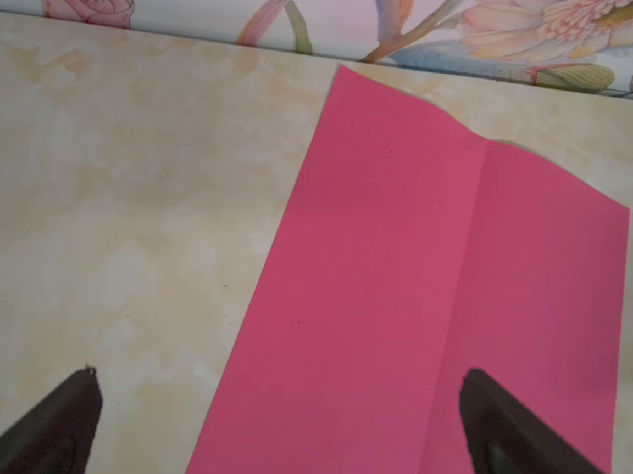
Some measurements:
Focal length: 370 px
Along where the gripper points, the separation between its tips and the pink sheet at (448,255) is 10.6 cm.
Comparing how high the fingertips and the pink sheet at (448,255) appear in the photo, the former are lower.
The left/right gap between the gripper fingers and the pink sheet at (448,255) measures 9.4 cm to the right.
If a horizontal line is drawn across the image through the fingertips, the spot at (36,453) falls below it.
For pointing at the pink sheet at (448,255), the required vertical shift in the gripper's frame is down.
